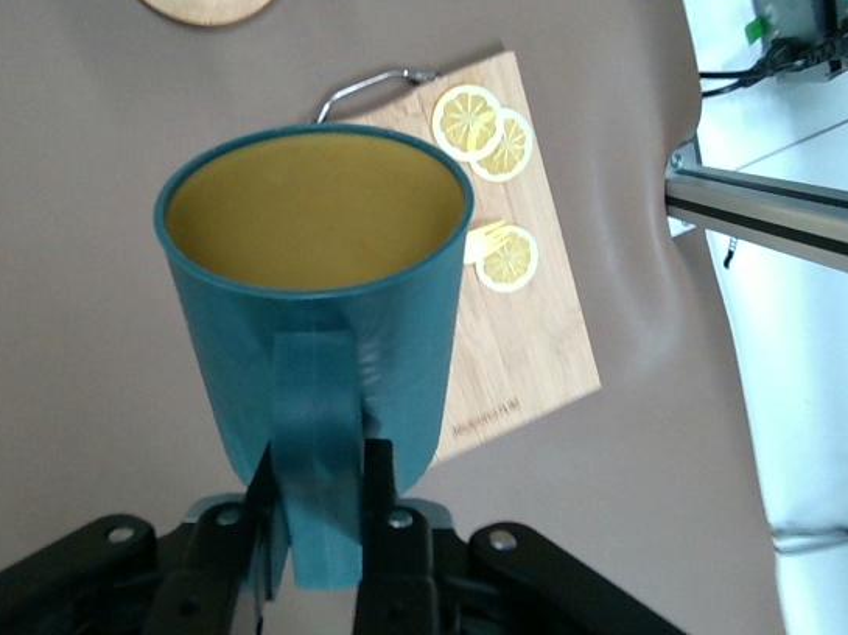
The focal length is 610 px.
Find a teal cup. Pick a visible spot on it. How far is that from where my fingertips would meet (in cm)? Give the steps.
Where the fingertips would meet: at (329, 496), depth ~ 16.4 cm
Teal cup: at (311, 238), depth ~ 19.6 cm
Forward = object depth - fingertip depth = 19.6 - 16.4 = 3.2 cm
Right of the fingertips ~ -0.8 cm
Down from the fingertips ~ -7.2 cm
Total distance = sqrt(forward**2 + right**2 + down**2) = sqrt(3.2**2 + (-0.8)**2 + (-7.2)**2) = 7.9 cm
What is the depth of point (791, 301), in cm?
63.5
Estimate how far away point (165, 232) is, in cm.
14.3
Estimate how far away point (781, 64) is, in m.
0.521
